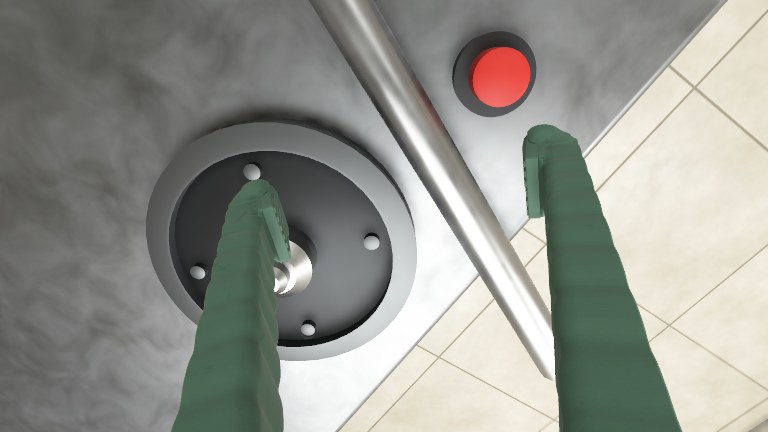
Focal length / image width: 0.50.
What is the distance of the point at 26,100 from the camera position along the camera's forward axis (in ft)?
1.222

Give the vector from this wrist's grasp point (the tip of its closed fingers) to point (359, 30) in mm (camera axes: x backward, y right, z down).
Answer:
(-69, -28, -124)

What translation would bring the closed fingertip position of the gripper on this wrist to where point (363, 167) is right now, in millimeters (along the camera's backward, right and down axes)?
(-131, -28, -27)

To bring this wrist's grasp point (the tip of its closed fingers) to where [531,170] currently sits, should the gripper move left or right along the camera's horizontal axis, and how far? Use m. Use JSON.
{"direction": "right", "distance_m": 0.061}

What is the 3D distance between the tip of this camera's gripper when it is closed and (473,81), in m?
0.141

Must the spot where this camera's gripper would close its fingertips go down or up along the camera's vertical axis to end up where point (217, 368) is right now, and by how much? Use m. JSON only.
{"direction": "down", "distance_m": 0.056}

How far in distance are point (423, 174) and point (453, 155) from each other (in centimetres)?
3.1

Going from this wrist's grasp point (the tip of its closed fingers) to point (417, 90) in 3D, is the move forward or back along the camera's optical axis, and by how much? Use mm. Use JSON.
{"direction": "forward", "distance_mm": 93}

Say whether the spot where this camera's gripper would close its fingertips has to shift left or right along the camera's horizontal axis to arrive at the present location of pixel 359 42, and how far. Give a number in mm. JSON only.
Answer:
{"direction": "left", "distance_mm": 28}

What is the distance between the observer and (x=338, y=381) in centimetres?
50.8

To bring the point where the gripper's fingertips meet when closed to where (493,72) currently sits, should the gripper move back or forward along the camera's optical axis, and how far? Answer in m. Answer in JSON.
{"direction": "forward", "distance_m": 0.082}

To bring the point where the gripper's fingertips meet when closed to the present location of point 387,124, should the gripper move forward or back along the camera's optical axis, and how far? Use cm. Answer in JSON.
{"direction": "forward", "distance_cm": 10.8}

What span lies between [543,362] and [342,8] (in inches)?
15.94

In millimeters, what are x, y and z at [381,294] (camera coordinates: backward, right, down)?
(-432, -3, 87)

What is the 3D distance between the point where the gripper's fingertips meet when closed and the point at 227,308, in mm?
134

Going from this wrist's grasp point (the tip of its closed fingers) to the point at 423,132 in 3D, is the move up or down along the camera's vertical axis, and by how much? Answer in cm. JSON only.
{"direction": "up", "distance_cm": 5.2}

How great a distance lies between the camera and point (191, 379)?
0.095 metres

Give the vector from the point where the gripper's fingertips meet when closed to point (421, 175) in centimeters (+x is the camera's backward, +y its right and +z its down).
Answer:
(-12.4, 2.5, -1.9)

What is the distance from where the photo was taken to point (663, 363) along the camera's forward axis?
150.6 cm
